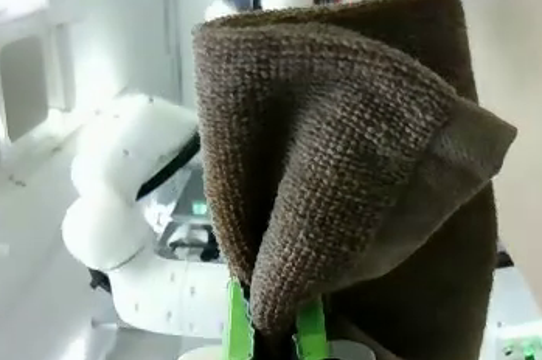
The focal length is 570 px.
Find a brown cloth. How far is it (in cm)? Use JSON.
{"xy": [351, 149], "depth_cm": 11.5}
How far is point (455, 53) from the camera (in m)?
0.129
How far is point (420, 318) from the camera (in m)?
0.141
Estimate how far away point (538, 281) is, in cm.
49.5
